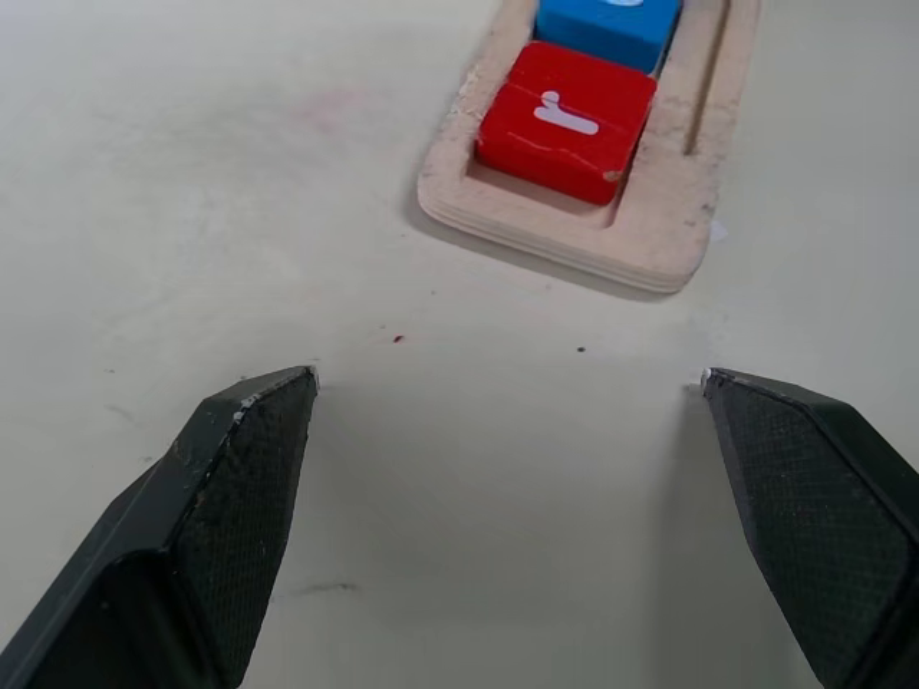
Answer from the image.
Side to side, the width of the red block at (563, 125) is about 3.1 cm.
The blue block at (623, 32) is at a depth of 12.8 cm.
The blue block at (623, 32) and the red block at (563, 125) sit about 3.3 cm from each other.
